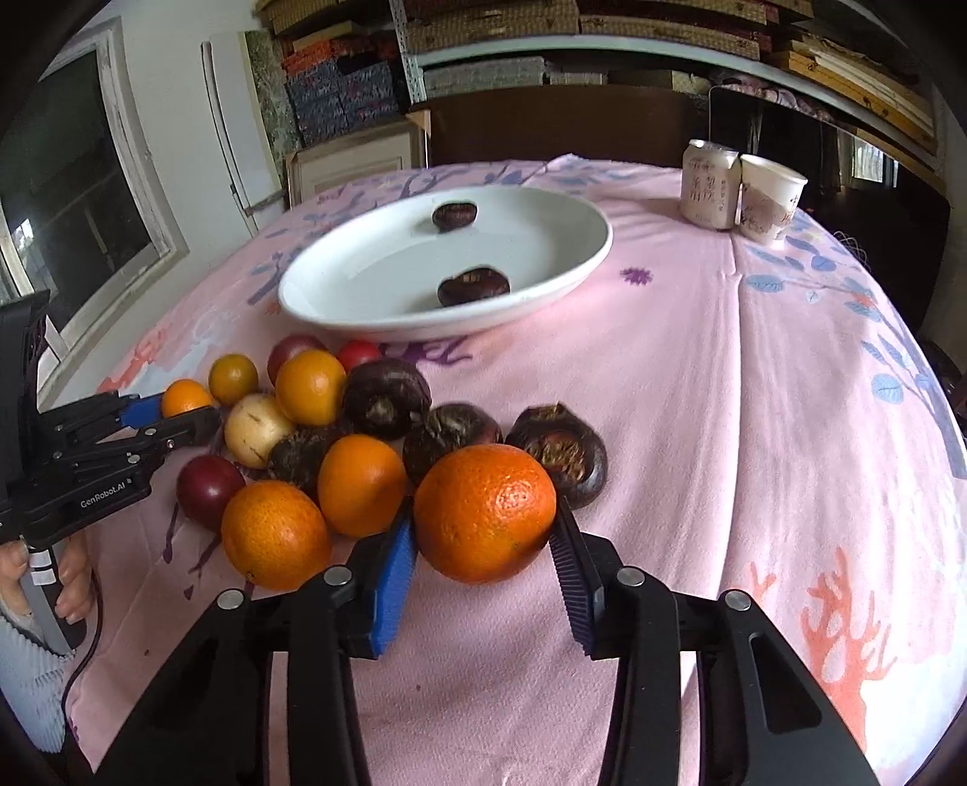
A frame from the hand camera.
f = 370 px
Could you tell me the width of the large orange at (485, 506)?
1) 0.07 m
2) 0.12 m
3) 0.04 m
3
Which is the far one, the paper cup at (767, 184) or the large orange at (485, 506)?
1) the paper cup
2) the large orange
1
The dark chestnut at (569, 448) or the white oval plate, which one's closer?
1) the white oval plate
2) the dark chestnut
2
